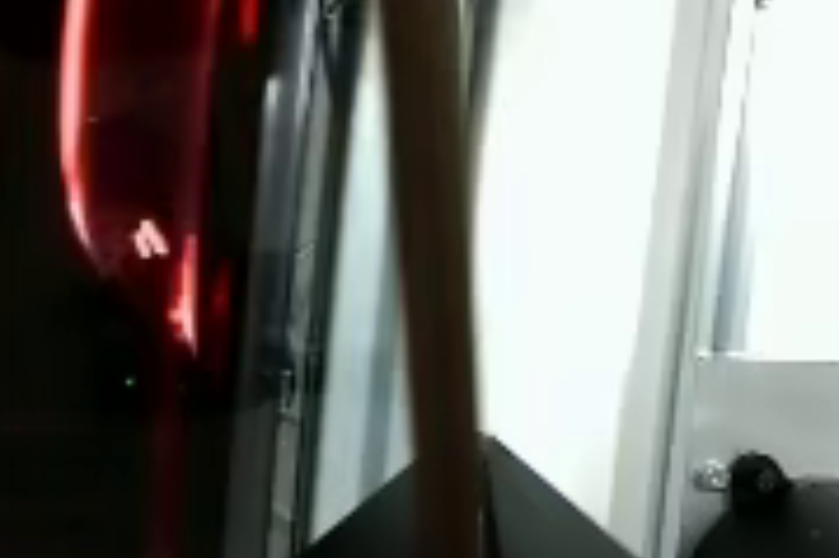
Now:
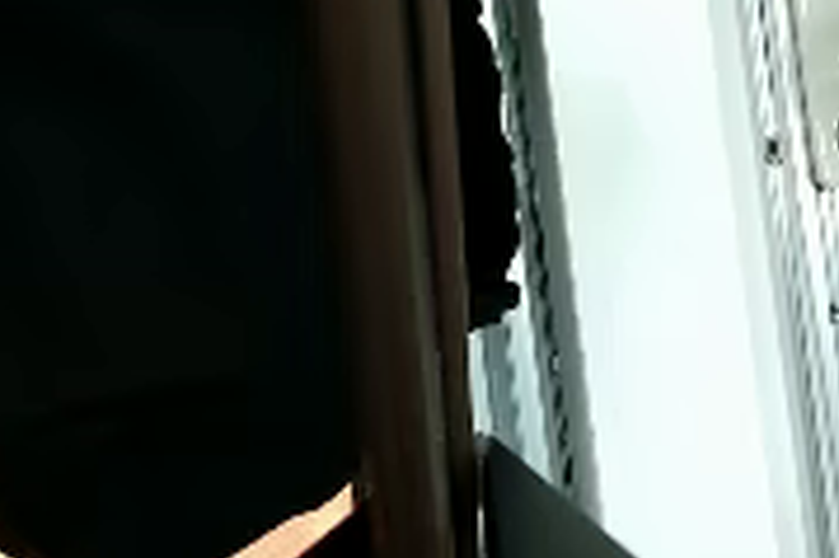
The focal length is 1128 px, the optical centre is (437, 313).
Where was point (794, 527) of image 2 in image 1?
[672, 192]
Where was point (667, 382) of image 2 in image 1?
[579, 19]
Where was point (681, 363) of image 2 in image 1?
[597, 5]
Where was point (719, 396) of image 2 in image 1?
[628, 47]
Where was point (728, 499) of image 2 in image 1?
[614, 147]
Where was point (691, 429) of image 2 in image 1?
[592, 70]
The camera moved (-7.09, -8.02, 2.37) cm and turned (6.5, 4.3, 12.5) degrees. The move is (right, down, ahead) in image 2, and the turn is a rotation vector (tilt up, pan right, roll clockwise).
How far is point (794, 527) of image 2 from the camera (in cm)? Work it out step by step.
In image 1: (672, 192)
Lens distortion: small
Without the rotation = (672, 192) rotated by (-6.5, -4.3, -12.5) degrees = (567, 282)
Shift in y = 282 - 527 = -245 px
Pixels from centre = 282 - 313 = -31 px
Depth = (focal length · move down - pixels from centre · move ahead) / shift = (1128 · (-8.02) - (-31) · 2.37) / (-245) = (-9046.56 - (-73.47)) / (-245) = -8973.09 / (-245) = 36.6 cm
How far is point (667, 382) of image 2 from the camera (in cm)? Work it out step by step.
In image 1: (579, 19)
Lens distortion: small
Without the rotation = (579, 19) rotated by (-6.5, -4.3, -12.5) degrees = (441, 139)
Shift in y = 139 - 382 = -243 px
Pixels from centre = 139 - 313 = -174 px
Depth = (focal length · move down - pixels from centre · move ahead) / shift = (1128 · (-8.02) - (-174) · 2.37) / (-243) = (-9046.56 - (-412.38)) / (-243) = -8634.18 / (-243) = 35.5 cm
